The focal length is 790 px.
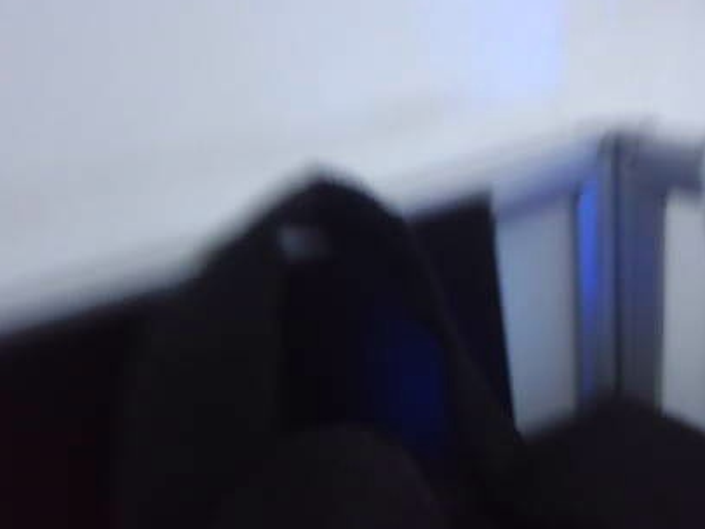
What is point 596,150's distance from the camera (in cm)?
62.6

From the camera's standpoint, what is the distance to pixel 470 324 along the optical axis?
1.445 feet

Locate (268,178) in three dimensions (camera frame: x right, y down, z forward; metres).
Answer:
(-0.053, -0.055, 0.518)

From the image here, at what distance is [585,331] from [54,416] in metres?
0.452

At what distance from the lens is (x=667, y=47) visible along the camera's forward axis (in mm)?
673

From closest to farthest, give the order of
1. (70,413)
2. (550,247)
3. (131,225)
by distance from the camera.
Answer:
(70,413), (131,225), (550,247)

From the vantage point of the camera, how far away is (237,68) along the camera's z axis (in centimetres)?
48.9

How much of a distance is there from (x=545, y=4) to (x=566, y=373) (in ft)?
1.028

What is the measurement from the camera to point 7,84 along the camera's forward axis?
0.431 meters

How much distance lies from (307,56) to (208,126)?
78 millimetres

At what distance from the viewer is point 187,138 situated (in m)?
0.484

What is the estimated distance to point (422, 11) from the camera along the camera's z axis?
1.777ft

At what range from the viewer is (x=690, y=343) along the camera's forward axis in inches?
24.64

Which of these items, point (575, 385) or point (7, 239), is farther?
point (575, 385)

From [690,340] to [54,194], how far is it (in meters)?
0.480

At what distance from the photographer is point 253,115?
0.502 m

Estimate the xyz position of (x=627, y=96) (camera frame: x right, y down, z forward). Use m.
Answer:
(0.236, -0.145, 0.664)

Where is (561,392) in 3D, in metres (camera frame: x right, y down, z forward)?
(0.188, 0.116, 0.694)

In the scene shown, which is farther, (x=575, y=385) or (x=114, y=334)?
(x=575, y=385)

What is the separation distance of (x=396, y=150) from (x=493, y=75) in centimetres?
9.9

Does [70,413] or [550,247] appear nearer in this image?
[70,413]

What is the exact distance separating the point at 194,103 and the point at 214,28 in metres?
0.044

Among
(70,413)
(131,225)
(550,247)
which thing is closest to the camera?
(70,413)
